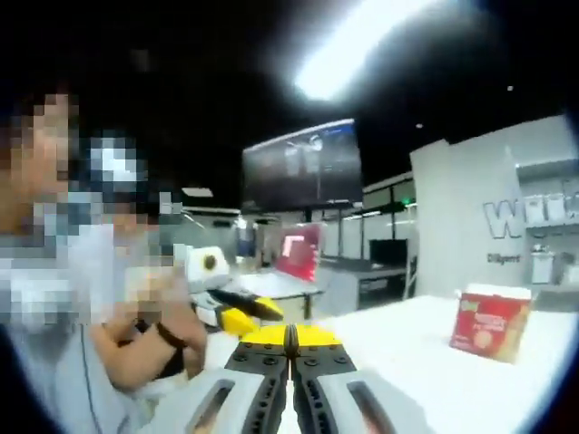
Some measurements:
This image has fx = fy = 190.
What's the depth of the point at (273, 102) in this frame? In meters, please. approximately 1.959 m
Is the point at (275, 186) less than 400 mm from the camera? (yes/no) no
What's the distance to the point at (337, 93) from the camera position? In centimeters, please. approximately 174.2 cm
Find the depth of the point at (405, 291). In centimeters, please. approximately 208.0 cm
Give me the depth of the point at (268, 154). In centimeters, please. approximately 86.9 cm
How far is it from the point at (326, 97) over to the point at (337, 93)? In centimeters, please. approximately 13.4 cm
